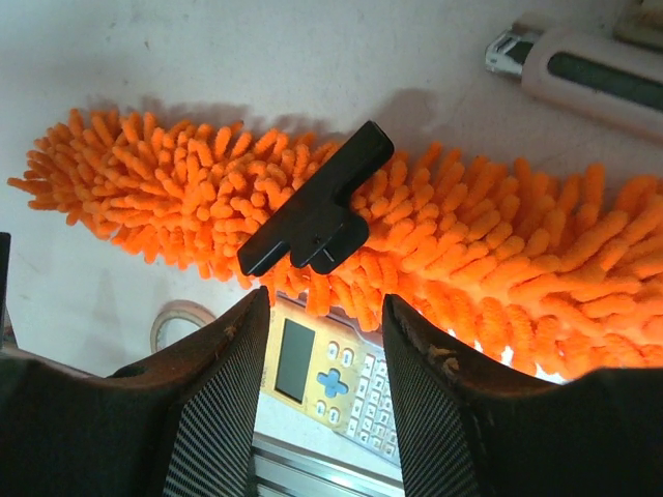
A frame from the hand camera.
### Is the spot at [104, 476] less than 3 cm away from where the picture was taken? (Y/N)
N.

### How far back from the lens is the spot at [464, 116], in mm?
197

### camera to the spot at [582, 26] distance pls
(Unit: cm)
16.8

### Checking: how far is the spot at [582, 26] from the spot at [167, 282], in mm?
309

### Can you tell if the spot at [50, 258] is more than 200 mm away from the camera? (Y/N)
Y.

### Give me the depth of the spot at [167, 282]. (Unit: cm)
33.0

